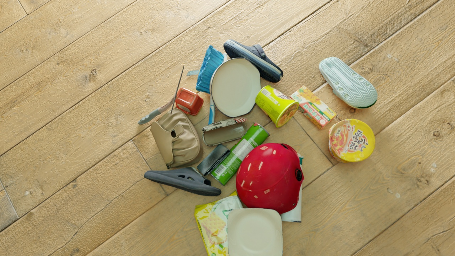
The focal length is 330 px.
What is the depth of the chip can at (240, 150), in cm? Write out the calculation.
Opposite edges: (263, 127), (216, 179)
Actual span across the line of sight: about 23.8 cm
Span in pixels = sqrt((263 - 216)^2 + (179 - 127)^2) = 70 px
Distance = focal length * actual span / span in pixels = 330 * 23.8 / 70 = 112.2 cm
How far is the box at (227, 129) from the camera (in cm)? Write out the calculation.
Opposite edges: (202, 137), (245, 126)
Actual span across the line of sight: about 15.2 cm
Span in pixels = sqrt((245 - 202)^2 + (137 - 126)^2) = 44 px
Distance = focal length * actual span / span in pixels = 330 * 15.2 / 44 = 114.0 cm
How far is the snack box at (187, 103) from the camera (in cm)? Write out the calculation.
Opposite edges: (176, 94), (201, 106)
Actual span across the line of sight: about 10.0 cm
Span in pixels = sqrt((201 - 176)^2 + (106 - 94)^2) = 28 px
Distance = focal length * actual span / span in pixels = 330 * 10.0 / 28 = 117.9 cm
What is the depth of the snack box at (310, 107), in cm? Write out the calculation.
Opposite edges: (294, 92), (328, 122)
Actual span across the line of sight: about 15.9 cm
Span in pixels = sqrt((328 - 294)^2 + (122 - 92)^2) = 45 px
Distance = focal length * actual span / span in pixels = 330 * 15.9 / 45 = 116.6 cm
